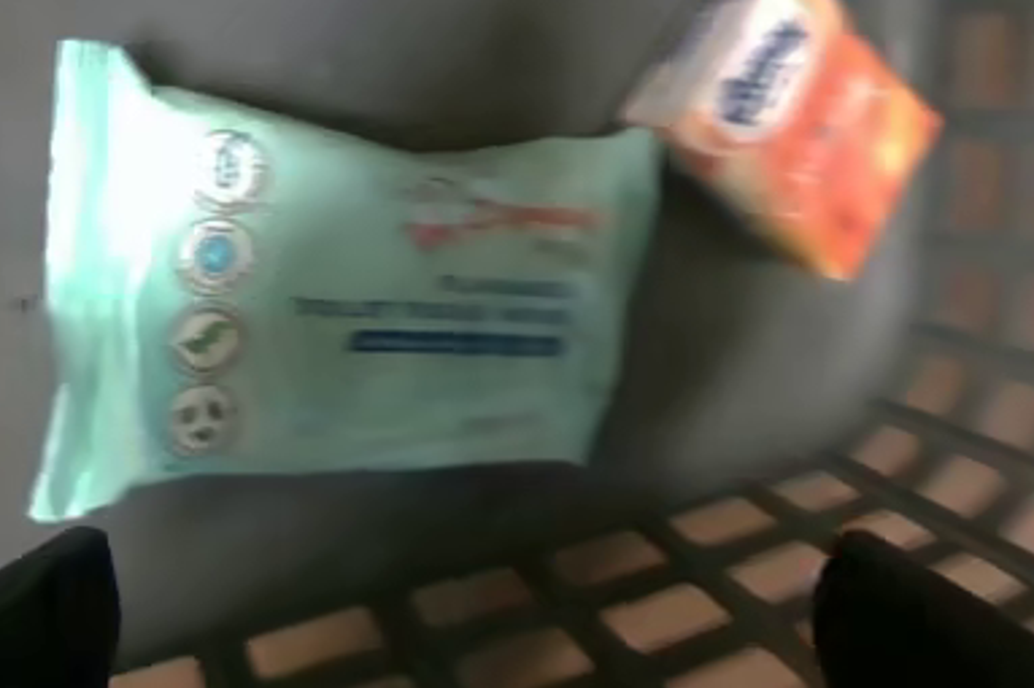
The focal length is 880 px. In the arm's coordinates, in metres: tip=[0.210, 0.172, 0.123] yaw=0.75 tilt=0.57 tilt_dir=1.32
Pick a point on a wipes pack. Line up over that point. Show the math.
Wipes pack: at (336, 303)
Spot straight below the gripper: (240, 375)
Offset right in the image ≈ 0.020 m
Offset up in the image ≈ 0.013 m
Image right, in the arm's axes = (cos(yaw), sin(yaw)) = (cos(0.75), sin(0.75)) = (0.732, 0.682)
Image up, in the arm's axes = (-sin(yaw), cos(yaw)) = (-0.682, 0.732)
Move = offset right * image right + offset up * image up = 0.020 * (0.732, 0.682) + 0.013 * (-0.682, 0.732) = (0.006, 0.023) m
Target = tip + move = (0.210, 0.172) + (0.006, 0.023) = (0.216, 0.195) m
Distance to move = sqrt(0.006^2 + 0.023^2) = 0.024 m
Lined up to begin with (within 0.02 m)? 0.024 >= 0.02, so no
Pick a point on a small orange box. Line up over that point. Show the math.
Small orange box: at (786, 117)
Spot straight below the gripper: (240, 375)
Offset right in the image ≈ 0.126 m
Offset up in the image ≈ 0.051 m
Image right, in the arm's axes = (cos(yaw), sin(yaw)) = (cos(0.75), sin(0.75)) = (0.732, 0.682)
Image up, in the arm's axes = (-sin(yaw), cos(yaw)) = (-0.682, 0.732)
Move = offset right * image right + offset up * image up = 0.126 * (0.732, 0.682) + 0.051 * (-0.682, 0.732) = (0.057, 0.123) m
Target = tip + move = (0.210, 0.172) + (0.057, 0.123) = (0.267, 0.295) m
Distance to move = sqrt(0.057^2 + 0.123^2) = 0.136 m
Lined up to begin with (within 0.02 m)? 0.136 >= 0.02, so no
